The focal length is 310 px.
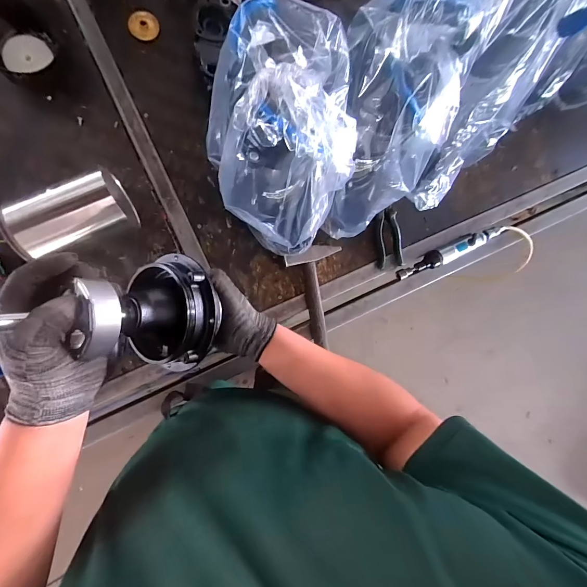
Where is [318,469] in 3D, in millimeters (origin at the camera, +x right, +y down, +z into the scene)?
(21, 149, 264)

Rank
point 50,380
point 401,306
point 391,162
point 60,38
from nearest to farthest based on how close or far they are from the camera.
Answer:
point 50,380 → point 391,162 → point 60,38 → point 401,306

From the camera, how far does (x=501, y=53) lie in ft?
1.371

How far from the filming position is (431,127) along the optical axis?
407 mm

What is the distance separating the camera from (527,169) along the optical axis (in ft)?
2.491

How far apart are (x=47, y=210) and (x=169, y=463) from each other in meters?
0.452

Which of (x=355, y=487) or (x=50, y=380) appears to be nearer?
(x=355, y=487)

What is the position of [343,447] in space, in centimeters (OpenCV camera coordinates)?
(4.8, 14.6, 29.7)

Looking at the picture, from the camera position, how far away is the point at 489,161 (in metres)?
0.813

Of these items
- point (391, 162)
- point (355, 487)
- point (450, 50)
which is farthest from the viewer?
point (391, 162)

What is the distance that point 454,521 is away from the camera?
0.203 meters

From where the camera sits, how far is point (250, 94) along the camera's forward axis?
310 mm

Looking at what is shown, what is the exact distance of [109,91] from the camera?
621 millimetres

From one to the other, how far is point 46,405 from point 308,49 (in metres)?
0.402

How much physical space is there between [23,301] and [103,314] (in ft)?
0.255

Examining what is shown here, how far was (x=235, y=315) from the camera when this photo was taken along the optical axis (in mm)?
407

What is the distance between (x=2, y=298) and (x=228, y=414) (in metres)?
0.253

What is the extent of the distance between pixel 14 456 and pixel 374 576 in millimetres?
305

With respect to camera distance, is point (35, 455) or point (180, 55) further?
point (180, 55)

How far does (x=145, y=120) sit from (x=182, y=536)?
702mm

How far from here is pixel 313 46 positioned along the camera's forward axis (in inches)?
11.37

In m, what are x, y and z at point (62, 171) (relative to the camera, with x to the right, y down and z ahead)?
(-0.458, -0.241, 0.619)

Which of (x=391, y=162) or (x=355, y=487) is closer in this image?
(x=355, y=487)
